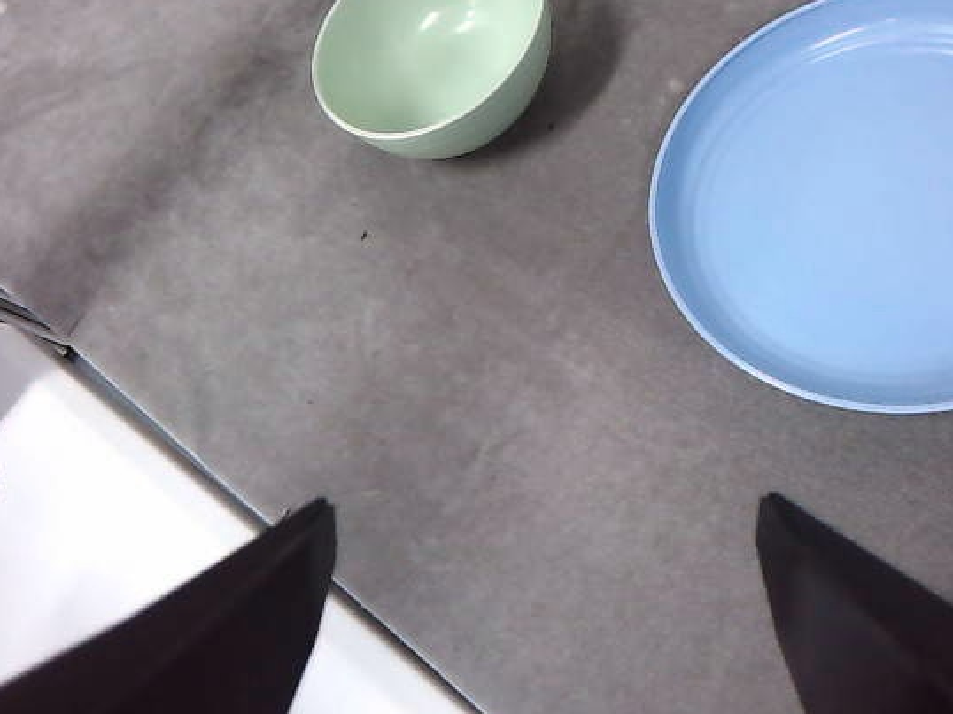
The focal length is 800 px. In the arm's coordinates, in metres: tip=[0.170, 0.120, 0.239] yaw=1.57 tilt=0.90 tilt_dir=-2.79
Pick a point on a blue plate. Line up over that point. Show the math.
Blue plate: at (886, 194)
Where the gripper would land: (769, 647)
Gap right in the picture ≈ 0.072 m
Gap up in the picture ≈ 0.184 m
Picture right, in the arm's axes = (cos(yaw), sin(yaw)) = (cos(1.57), sin(1.57)) = (0.001, 1.000)
Picture up, in the arm's axes = (-sin(yaw), cos(yaw)) = (-1.000, 0.001)
Move = gap right × picture right + gap up × picture up = 0.072 × (0.001, 1.000) + 0.184 × (-1.000, 0.001) = (-0.184, 0.072) m
New position = tip + move = (0.170, 0.120) + (-0.184, 0.072) = (-0.014, 0.192) m
Distance to move = √((-0.184)² + 0.072²) = 0.198 m
Already lined up (within 0.02 m)? 0.198 ≥ 0.02, so no
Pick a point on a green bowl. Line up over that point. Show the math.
Green bowl: at (434, 38)
Where the gripper would land: (769, 647)
Gap right in the picture ≈ -0.150 m
Gap up in the picture ≈ 0.337 m
Picture right, in the arm's axes = (cos(yaw), sin(yaw)) = (cos(1.57), sin(1.57)) = (0.001, 1.000)
Picture up, in the arm's axes = (-sin(yaw), cos(yaw)) = (-1.000, 0.001)
Move = gap right × picture right + gap up × picture up = -0.150 × (0.001, 1.000) + 0.337 × (-1.000, 0.001) = (-0.337, -0.150) m
New position = tip + move = (0.170, 0.120) + (-0.337, -0.150) = (-0.167, -0.030) m
Distance to move = √((-0.337)² + (-0.150)²) = 0.369 m
Already lined up (within 0.02 m)? 0.369 ≥ 0.02, so no
